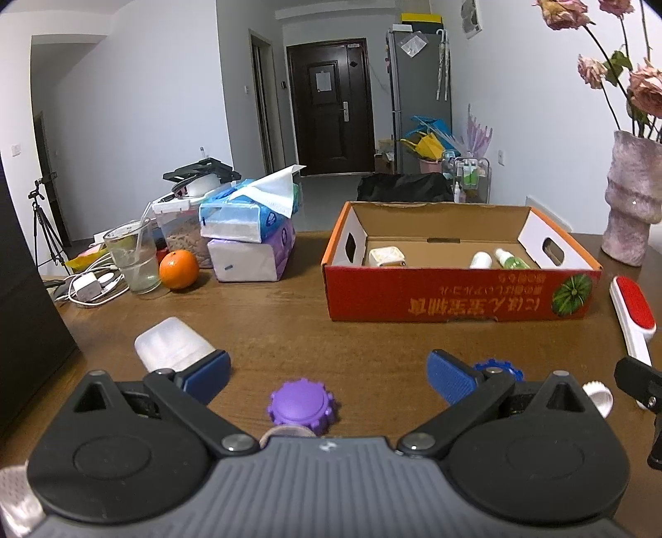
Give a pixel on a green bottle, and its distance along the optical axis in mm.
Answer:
(511,260), 370 mm

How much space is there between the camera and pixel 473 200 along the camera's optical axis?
6.128 feet

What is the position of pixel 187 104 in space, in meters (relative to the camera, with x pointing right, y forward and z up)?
(-1.265, 2.232, 1.529)

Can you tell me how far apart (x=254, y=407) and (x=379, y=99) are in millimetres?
4608

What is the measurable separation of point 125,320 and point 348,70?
14.971 feet

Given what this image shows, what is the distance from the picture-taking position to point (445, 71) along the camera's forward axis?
2.259 m

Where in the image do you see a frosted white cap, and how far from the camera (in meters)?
(172, 345), 0.265 meters

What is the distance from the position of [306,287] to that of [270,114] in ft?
12.454

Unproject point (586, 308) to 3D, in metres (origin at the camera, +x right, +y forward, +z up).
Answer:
(0.312, 0.278, -0.039)

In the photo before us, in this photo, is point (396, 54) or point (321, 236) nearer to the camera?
point (321, 236)

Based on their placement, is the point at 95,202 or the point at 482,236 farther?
the point at 95,202

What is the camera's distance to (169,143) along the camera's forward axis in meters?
2.414

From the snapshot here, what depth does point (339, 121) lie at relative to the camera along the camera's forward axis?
415.8 cm

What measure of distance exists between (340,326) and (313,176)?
4504 millimetres

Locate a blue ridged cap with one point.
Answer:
(516, 373)

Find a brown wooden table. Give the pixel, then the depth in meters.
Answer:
[289, 314], 0.366 meters

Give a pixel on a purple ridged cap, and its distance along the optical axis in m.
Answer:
[303,407], 0.225 m

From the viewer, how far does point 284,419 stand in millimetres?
217

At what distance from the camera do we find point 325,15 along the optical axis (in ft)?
10.777

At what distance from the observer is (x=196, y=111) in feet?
7.434

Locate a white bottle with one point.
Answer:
(481, 260)

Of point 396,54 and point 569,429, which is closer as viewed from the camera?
point 569,429

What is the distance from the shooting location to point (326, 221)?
2795mm
